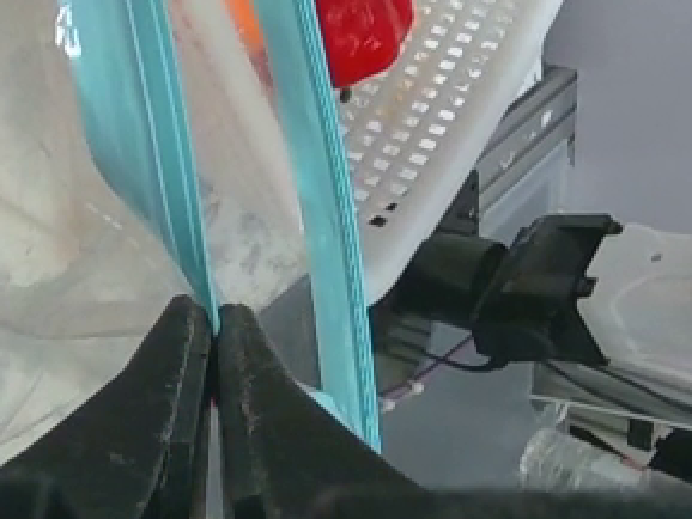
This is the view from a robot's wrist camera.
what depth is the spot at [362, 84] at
18.9 inches
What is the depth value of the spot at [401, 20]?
17.2 inches
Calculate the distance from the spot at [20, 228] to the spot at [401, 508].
14.3 inches
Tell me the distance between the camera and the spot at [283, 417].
3.8 inches
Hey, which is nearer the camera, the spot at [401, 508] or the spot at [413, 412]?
The spot at [401, 508]
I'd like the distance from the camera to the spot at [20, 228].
14.6 inches
